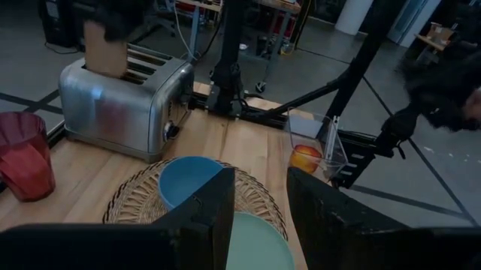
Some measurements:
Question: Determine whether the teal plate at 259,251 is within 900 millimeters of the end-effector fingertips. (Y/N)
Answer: Y

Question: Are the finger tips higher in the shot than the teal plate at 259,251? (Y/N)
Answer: Y

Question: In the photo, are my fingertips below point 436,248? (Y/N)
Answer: N

